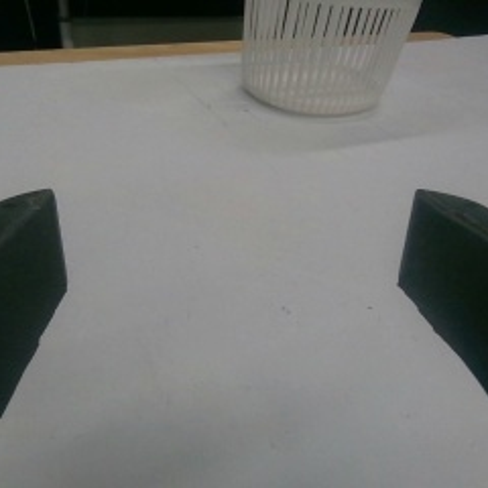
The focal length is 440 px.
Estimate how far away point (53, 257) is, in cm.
9.4
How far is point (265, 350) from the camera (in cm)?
17.4
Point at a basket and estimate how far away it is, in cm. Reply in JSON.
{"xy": [324, 45], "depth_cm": 31.2}
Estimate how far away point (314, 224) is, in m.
0.242
